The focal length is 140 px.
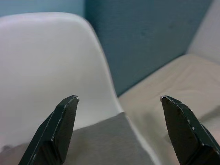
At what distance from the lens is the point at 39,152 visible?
6.4 cm

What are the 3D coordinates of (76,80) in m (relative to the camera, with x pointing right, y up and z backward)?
(-0.102, 0.007, -0.413)

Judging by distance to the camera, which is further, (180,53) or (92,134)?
(180,53)

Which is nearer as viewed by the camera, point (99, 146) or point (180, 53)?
point (99, 146)

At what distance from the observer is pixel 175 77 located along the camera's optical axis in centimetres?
81.2

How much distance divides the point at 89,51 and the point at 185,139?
0.36 meters

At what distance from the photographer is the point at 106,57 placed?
440mm

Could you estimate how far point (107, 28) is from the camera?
15.40 inches

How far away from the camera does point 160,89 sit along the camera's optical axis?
2.432 ft

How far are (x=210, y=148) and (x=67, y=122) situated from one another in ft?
0.24

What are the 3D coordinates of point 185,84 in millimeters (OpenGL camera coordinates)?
(418, -16, -777)

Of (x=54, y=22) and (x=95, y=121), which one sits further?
(x=95, y=121)

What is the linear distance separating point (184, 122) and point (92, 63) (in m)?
0.36

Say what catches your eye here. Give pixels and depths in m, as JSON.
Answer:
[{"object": "pillow", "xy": [103, 144], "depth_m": 0.400}]

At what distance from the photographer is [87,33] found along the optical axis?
381 millimetres

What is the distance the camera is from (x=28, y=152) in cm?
6.2

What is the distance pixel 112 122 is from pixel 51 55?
284 mm

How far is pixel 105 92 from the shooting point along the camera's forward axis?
49.1cm
